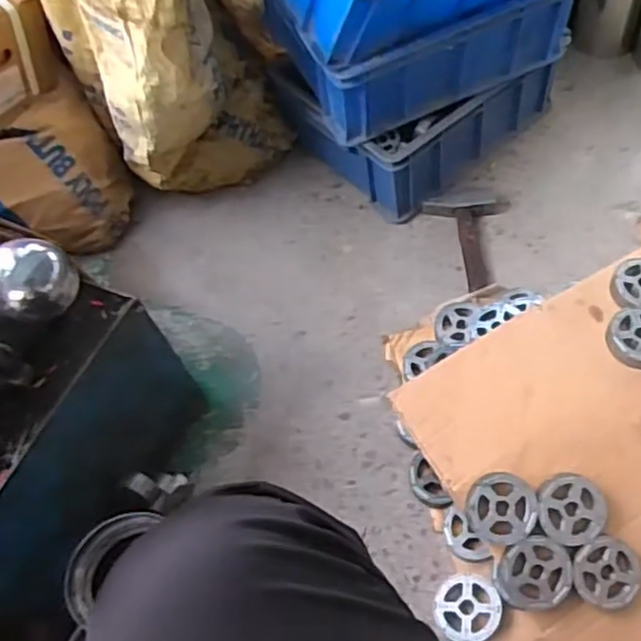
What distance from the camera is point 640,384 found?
77.6 cm

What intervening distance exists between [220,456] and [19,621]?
0.926 feet

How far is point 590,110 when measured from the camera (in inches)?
48.26

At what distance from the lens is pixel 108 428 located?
0.81m

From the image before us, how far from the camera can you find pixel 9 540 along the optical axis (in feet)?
2.49

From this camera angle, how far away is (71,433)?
0.76 meters

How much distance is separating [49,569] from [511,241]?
0.77 m

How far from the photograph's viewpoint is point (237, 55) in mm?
1130

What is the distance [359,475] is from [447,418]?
166 mm

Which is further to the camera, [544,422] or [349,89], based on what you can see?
[349,89]

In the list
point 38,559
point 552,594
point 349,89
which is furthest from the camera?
point 349,89

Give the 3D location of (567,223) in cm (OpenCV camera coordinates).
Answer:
(41.1, -16.1, 109.2)

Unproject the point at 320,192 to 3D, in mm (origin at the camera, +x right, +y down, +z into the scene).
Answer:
(8, -213, 1175)

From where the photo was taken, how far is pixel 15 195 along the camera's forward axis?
108.8 centimetres

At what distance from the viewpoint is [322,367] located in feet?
3.31

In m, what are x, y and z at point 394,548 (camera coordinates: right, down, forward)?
(0.096, 0.284, 0.843)

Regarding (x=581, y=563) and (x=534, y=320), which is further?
(x=534, y=320)

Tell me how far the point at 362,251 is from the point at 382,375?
9.00 inches

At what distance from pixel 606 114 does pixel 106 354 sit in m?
0.98

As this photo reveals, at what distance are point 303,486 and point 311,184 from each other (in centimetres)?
52.9

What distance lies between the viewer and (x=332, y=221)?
114.1 centimetres

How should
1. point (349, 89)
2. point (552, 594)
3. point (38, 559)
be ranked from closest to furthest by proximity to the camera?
point (552, 594)
point (38, 559)
point (349, 89)

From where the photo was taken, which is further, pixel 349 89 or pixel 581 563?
pixel 349 89
